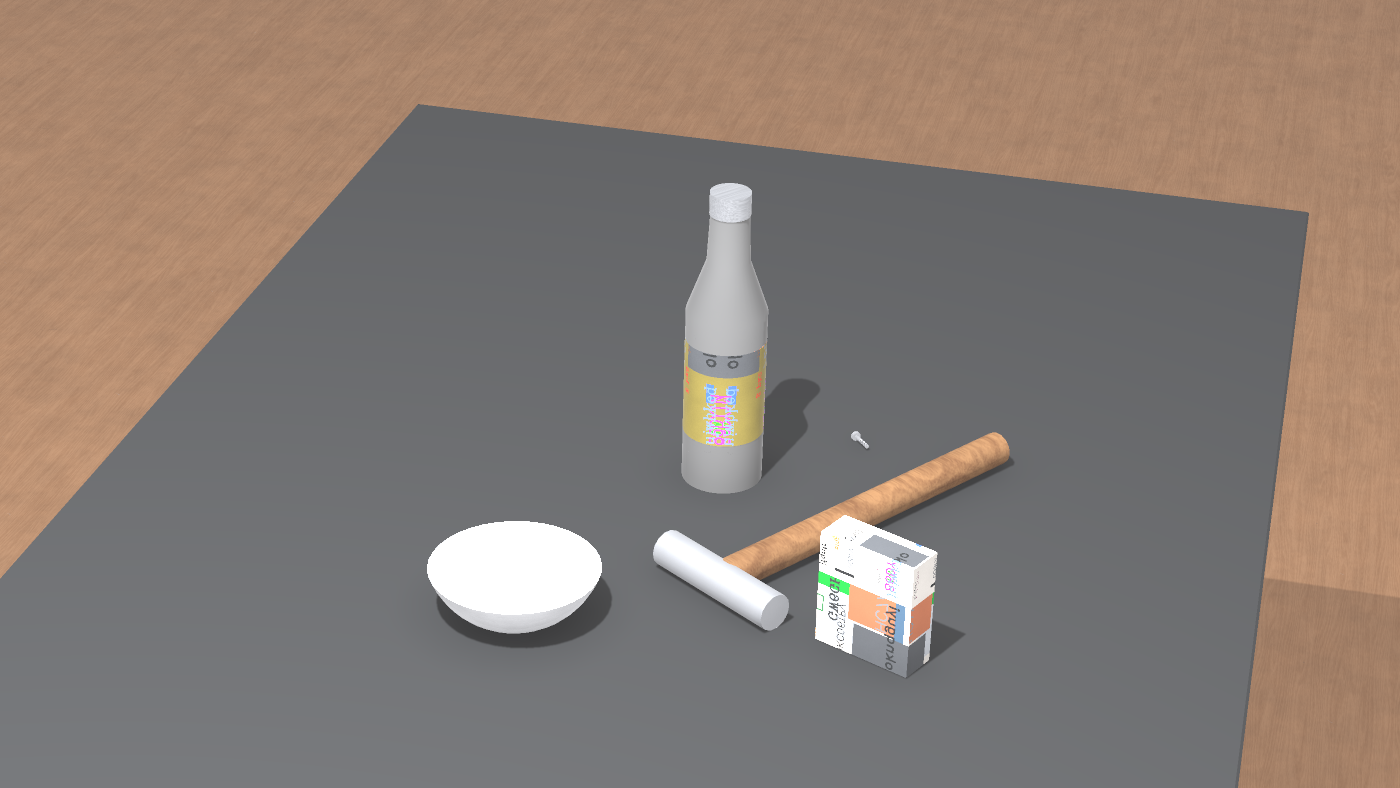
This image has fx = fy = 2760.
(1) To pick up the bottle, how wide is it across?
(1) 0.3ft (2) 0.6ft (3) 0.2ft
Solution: 3
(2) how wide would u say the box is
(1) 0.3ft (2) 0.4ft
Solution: 1
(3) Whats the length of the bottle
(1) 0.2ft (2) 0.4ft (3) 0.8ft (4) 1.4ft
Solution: 3
